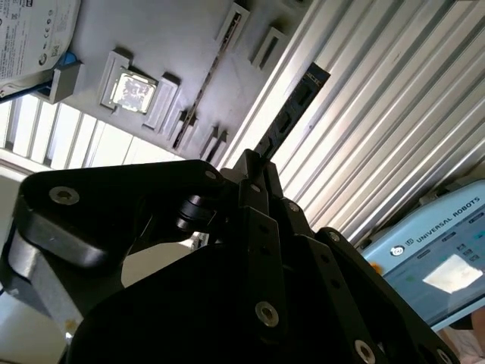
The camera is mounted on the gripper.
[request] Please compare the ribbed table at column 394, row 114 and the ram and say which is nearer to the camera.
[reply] The ram.
